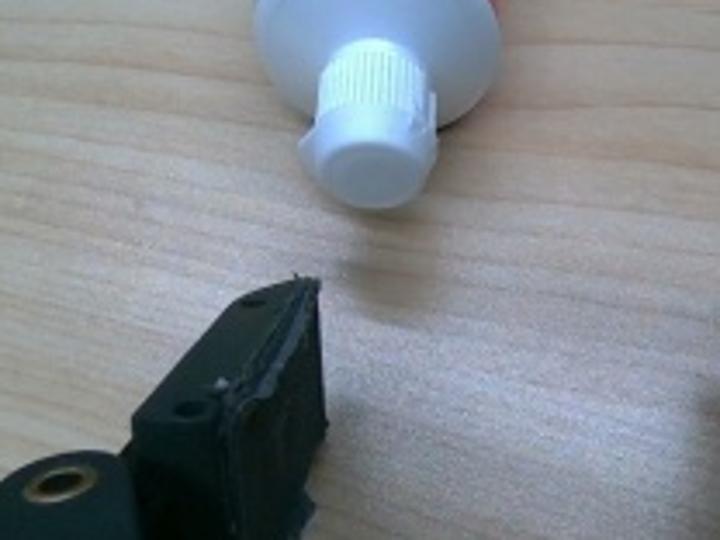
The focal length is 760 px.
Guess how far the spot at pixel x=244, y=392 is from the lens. ~7.1 cm.
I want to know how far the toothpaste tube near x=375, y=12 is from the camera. ~10.9 cm.
